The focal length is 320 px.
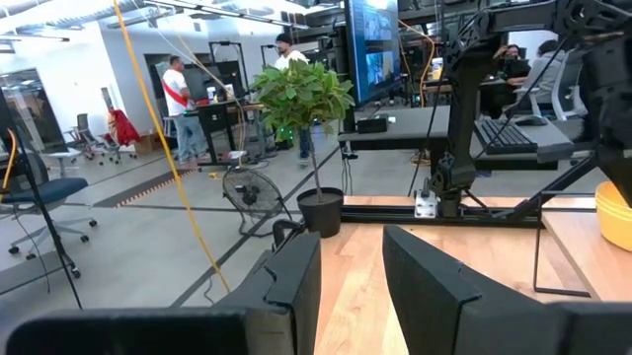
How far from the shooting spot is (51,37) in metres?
4.890

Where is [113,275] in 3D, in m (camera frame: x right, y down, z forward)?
(-1.491, 0.688, 2.299)

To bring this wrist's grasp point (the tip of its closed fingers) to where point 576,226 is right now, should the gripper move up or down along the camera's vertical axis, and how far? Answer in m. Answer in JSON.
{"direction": "down", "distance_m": 0.044}

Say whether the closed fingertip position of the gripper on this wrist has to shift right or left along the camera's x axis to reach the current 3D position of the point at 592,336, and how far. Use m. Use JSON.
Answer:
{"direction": "right", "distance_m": 0.021}

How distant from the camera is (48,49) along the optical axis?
4.947 m

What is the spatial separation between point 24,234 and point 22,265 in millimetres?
789

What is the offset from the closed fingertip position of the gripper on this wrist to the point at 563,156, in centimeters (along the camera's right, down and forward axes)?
(31.6, -5.2, 31.2)

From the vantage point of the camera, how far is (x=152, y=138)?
5.671m

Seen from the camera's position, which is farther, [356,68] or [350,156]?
[350,156]

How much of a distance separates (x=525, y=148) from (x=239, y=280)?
174.0 centimetres

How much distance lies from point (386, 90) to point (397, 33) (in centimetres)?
35.6

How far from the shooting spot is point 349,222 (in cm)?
86.2

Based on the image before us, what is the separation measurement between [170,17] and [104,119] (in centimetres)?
206.1

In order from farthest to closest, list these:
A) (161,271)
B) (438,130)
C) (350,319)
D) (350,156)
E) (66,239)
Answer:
1. (66,239)
2. (161,271)
3. (350,156)
4. (438,130)
5. (350,319)

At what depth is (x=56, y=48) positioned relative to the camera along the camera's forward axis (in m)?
4.971

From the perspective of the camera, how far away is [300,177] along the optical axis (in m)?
3.769

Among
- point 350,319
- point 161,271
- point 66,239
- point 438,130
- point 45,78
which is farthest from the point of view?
point 45,78

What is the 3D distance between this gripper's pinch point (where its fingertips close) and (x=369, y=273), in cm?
56.9

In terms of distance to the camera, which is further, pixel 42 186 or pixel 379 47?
pixel 42 186

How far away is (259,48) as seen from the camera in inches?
219.69

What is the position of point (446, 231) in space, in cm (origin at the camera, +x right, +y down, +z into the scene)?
(30.4, 11.9, 75.6)

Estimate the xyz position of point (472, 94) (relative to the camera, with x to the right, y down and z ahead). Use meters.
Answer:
(0.306, -0.173, 0.631)

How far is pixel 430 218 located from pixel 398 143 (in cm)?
43.3

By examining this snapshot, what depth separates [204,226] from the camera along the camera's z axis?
115.40 inches

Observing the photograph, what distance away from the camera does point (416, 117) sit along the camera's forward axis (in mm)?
1371

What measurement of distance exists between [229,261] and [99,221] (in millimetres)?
1983

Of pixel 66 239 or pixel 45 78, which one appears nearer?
pixel 66 239
